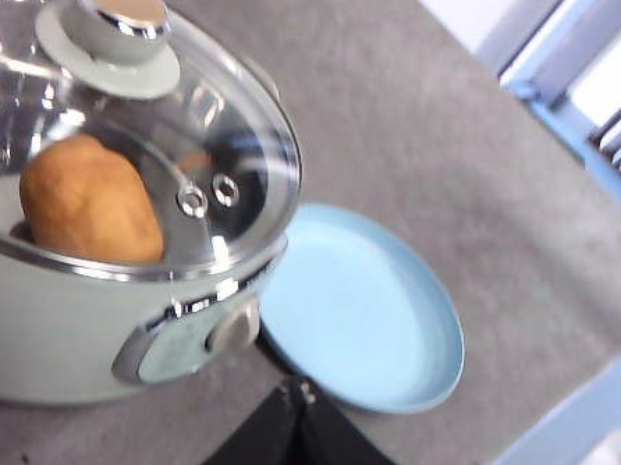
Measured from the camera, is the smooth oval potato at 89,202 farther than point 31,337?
yes
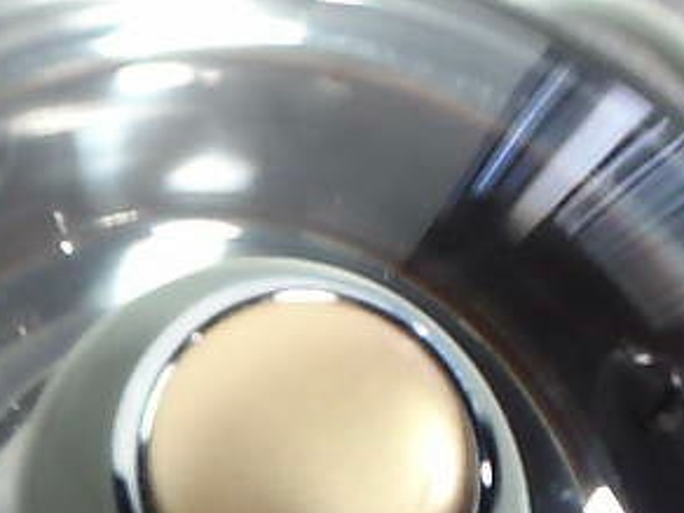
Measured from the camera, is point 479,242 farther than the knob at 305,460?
yes
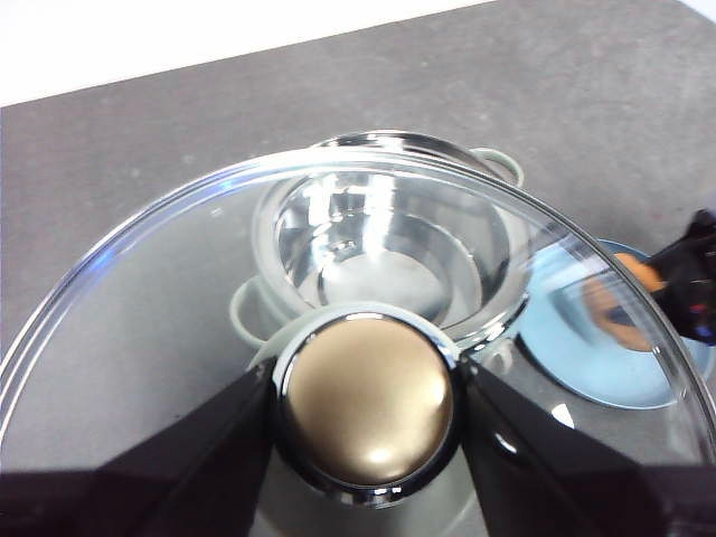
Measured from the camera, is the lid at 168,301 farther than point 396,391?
yes
